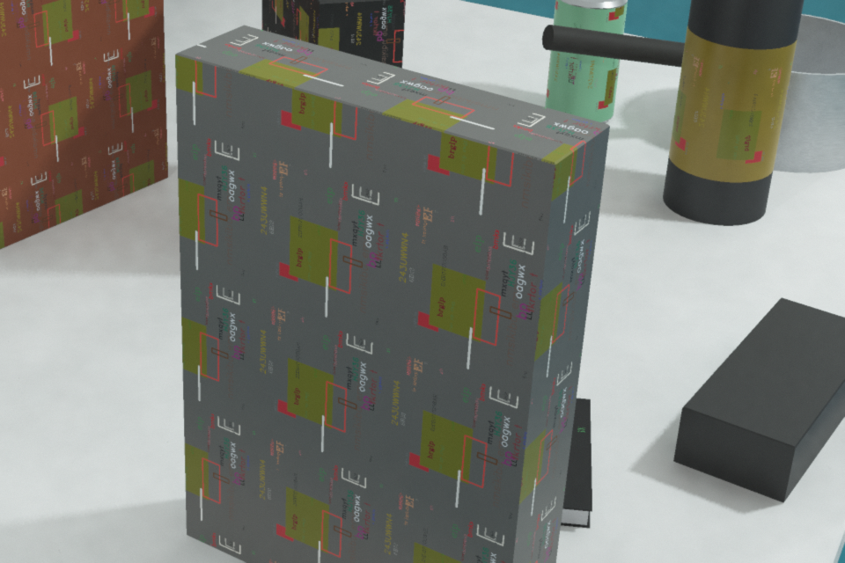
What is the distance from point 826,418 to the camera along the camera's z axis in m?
0.966

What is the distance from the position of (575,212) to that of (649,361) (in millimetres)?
411

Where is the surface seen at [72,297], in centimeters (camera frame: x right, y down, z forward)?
(-25.4, 1.2, 110.5)

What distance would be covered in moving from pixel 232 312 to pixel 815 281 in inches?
22.70

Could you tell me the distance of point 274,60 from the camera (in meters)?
0.732

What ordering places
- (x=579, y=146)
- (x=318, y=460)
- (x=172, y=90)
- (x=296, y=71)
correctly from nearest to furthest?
(x=579, y=146) < (x=296, y=71) < (x=318, y=460) < (x=172, y=90)

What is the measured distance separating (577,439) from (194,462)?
25.1cm

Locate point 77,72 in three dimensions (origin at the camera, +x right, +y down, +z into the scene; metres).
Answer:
(-0.265, -0.160, 1.166)

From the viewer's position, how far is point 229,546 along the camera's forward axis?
85.6 cm

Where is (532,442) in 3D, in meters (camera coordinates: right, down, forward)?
(0.052, 0.076, 0.719)

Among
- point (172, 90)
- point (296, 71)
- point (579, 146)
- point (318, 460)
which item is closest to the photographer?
point (579, 146)

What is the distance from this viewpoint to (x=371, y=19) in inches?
41.90

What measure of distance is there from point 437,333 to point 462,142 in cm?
9.9

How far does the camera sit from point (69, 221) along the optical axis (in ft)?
3.973

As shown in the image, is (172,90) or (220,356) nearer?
(220,356)

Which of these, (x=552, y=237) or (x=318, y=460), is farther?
(x=318, y=460)

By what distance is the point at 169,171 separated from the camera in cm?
130.2

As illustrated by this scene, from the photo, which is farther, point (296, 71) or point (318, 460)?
point (318, 460)

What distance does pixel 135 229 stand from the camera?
1205 millimetres

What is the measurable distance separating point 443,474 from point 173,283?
0.440 metres

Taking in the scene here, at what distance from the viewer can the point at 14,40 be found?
3.628 ft

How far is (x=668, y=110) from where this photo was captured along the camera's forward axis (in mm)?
1490

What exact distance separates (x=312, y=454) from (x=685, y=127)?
57.8 cm
